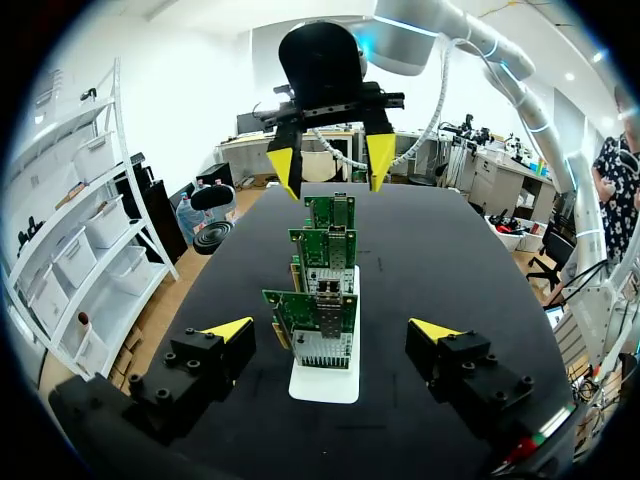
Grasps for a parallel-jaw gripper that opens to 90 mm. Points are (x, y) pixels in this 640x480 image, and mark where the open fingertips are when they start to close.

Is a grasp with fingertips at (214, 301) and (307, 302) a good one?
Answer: No

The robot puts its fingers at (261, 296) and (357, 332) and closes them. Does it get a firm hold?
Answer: Yes

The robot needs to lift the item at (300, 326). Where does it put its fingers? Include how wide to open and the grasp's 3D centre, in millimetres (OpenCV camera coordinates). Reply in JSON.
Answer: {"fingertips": [[260, 309], [363, 323]], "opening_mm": 77, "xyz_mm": [-15, 52, 142]}

